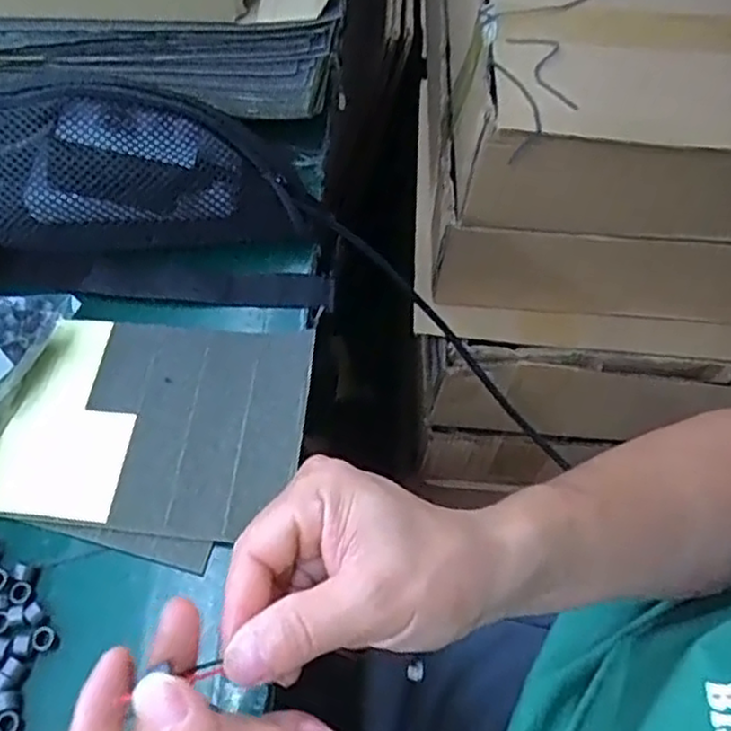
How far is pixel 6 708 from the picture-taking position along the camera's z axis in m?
0.304

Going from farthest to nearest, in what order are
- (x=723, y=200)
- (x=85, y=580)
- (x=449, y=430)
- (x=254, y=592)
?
(x=449, y=430) → (x=723, y=200) → (x=85, y=580) → (x=254, y=592)

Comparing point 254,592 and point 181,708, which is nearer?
point 181,708

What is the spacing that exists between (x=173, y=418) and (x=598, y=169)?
0.339 meters

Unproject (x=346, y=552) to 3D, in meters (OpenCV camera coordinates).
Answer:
(-0.008, 0.068, 0.267)

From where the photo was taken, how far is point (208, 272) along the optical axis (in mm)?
431

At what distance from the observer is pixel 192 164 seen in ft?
1.317

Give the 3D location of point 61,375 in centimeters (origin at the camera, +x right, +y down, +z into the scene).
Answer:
(-17.6, 0.6, 39.7)

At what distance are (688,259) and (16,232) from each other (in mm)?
499

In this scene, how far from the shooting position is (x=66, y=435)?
376mm

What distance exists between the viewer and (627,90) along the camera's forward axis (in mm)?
490

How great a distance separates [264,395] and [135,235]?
0.432ft

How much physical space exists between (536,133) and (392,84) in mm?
569

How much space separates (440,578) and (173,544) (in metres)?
0.147

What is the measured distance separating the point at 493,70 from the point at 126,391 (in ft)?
1.091

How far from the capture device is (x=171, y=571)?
1.123 ft

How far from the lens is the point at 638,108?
48.2cm

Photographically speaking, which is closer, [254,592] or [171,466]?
[254,592]

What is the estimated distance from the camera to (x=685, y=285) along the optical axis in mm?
619

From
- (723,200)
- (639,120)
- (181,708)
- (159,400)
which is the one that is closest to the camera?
(181,708)

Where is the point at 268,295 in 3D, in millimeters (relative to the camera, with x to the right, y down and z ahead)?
(-61, -43, 433)

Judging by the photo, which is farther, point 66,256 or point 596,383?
point 596,383

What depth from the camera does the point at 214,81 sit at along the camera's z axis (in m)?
0.452
